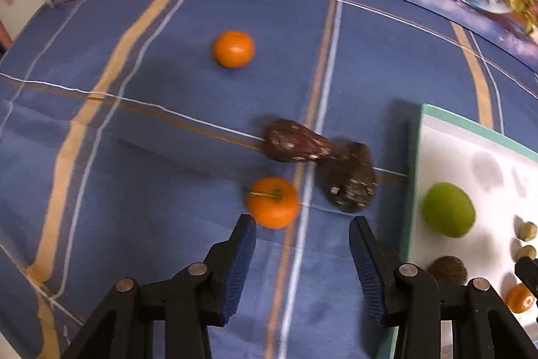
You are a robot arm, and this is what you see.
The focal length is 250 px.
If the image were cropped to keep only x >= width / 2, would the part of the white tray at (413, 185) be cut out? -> no
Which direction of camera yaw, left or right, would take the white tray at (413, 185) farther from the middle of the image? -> left
